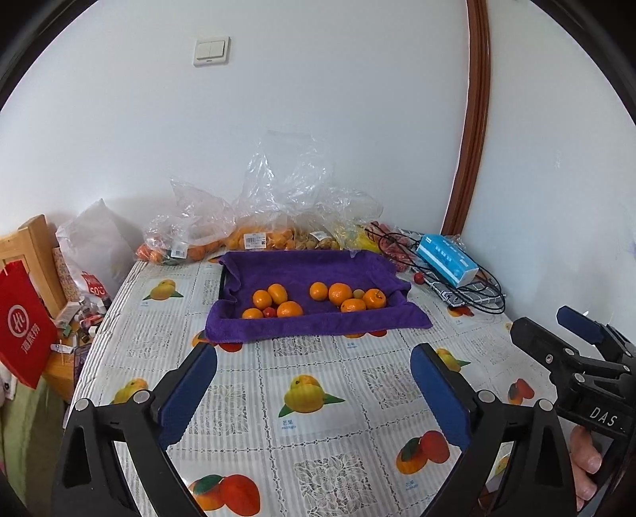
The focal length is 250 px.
The picture puts the bench seen at (318, 397) at a depth of 29.3 centimetres.
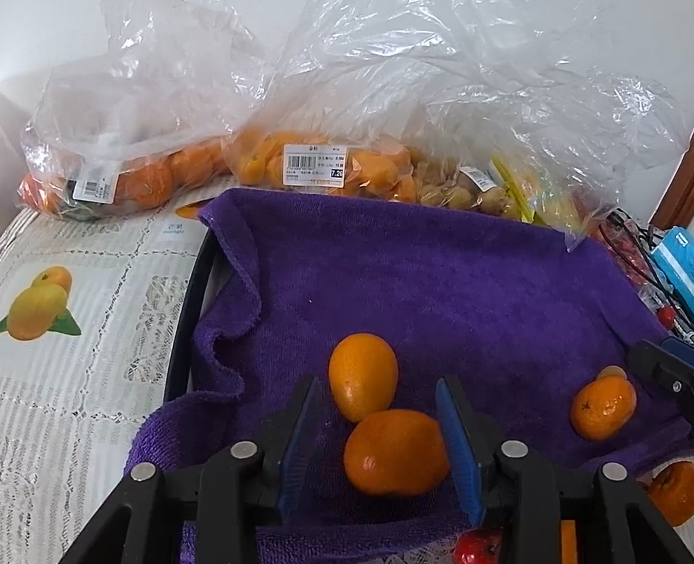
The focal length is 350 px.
The picture puts the red fruit seen at (478, 553) at a depth of 10.0 centimetres.
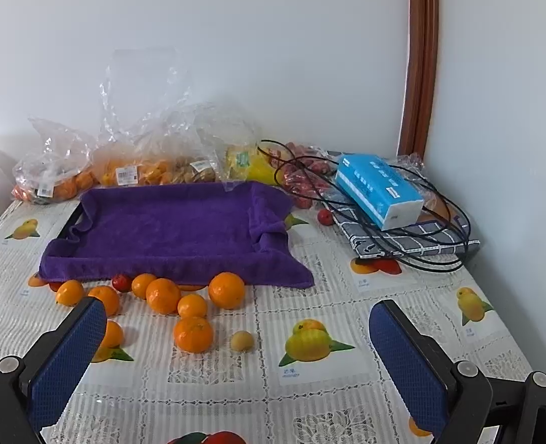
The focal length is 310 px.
The picture puts the table seen at (333, 423) at a depth of 24.9 centimetres.
